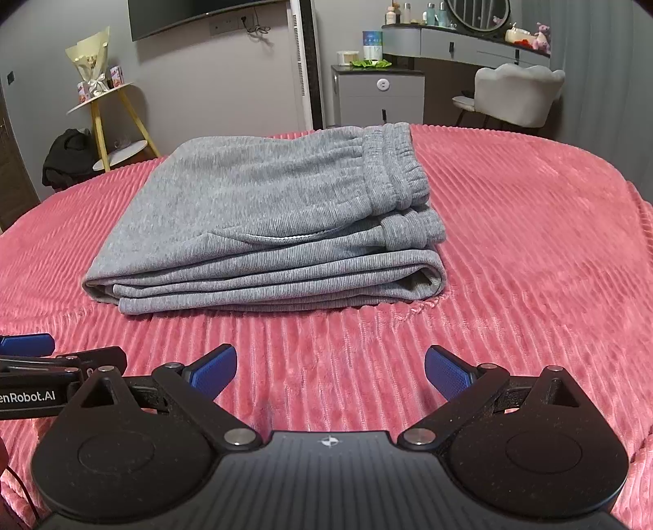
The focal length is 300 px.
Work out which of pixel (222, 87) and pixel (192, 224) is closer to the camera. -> Pixel (192, 224).
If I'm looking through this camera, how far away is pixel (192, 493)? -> 38 mm.
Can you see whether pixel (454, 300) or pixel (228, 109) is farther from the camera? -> Pixel (228, 109).
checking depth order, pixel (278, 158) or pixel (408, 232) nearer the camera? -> Pixel (408, 232).
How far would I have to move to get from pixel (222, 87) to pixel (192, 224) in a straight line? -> 1607 mm.
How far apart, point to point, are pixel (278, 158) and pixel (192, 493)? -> 317 mm.
